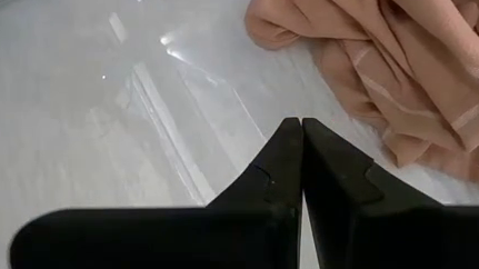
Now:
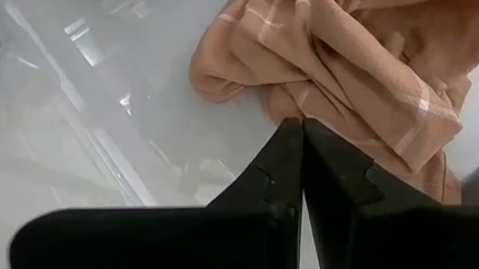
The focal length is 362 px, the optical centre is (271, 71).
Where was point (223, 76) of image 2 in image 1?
[280, 23]
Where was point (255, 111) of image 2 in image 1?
[305, 64]
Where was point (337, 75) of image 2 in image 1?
[401, 38]
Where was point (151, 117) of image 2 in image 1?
[202, 53]
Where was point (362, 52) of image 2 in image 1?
[438, 17]
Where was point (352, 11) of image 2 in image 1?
out of view
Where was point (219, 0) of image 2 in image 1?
out of view
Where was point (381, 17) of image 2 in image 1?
out of view
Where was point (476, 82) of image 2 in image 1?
out of view
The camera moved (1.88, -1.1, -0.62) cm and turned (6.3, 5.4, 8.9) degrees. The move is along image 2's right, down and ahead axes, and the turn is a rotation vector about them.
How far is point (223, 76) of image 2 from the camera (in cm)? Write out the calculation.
Match in image 1: (280, 23)
Lens distortion: small
With the camera's turn undone = (280, 23) rotated by (-6.3, -5.4, -8.9) degrees = (242, 65)
Parallax in x = 242 - 223 = 19 px
Pixels from centre = 242 - 271 = -29 px
Depth = (focal length * move right - pixels from centre * move ahead) / parallax = (362 * 1.88 - (-29) * (-0.62)) / 19 = (680.56 - 17.98) / 19 = 662.58 / 19 = 34.9 cm
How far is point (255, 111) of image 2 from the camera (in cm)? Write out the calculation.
Match in image 1: (305, 64)
Lens distortion: small
With the camera's turn undone = (305, 64) rotated by (-6.3, -5.4, -8.9) degrees = (273, 101)
Parallax in x = 273 - 255 = 18 px
Pixels from centre = 273 - 271 = 2 px
Depth = (focal length * move right - pixels from centre * move ahead) / parallax = (362 * 1.88 - 2 * (-0.62)) / 18 = (680.56 - (-1.24)) / 18 = 681.8 / 18 = 37.9 cm
